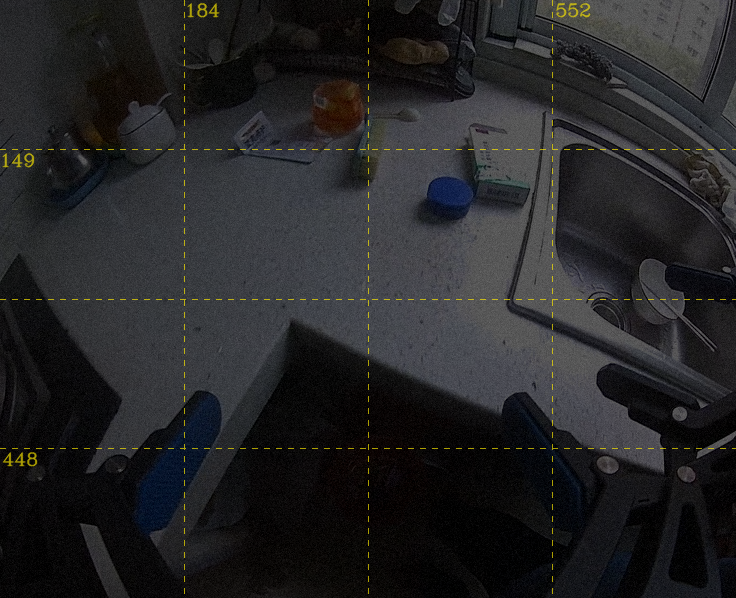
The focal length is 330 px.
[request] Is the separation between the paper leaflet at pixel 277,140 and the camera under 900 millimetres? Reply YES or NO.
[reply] YES
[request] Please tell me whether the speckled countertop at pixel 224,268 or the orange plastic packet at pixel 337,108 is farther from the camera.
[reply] orange plastic packet
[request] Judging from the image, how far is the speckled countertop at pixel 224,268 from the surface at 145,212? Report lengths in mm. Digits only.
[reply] 172
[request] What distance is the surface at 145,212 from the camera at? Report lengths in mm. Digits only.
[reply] 339
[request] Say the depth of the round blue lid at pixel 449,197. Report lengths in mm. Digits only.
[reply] 298
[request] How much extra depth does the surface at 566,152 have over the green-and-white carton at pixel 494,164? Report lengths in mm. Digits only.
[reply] 98
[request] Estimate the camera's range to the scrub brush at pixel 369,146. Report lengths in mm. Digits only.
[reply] 324
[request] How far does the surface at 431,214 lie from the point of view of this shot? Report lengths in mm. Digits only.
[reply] 315
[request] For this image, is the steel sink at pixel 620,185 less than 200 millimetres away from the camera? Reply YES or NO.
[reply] NO
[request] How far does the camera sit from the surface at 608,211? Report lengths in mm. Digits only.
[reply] 485
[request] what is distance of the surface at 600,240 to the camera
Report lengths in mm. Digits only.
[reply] 534
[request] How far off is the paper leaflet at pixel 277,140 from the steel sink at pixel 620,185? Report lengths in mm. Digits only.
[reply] 565
